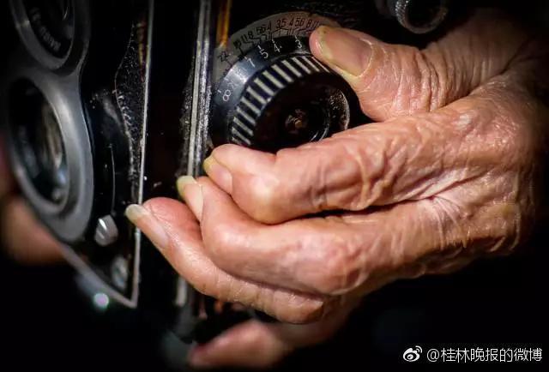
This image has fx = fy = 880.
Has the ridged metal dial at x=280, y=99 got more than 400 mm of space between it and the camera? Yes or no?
no
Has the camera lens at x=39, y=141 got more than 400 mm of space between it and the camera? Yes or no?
no
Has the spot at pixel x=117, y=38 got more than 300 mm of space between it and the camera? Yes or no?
no
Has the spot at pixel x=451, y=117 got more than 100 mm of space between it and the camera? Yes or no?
yes
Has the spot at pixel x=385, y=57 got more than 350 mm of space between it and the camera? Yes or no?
no
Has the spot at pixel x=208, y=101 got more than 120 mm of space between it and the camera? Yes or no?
yes
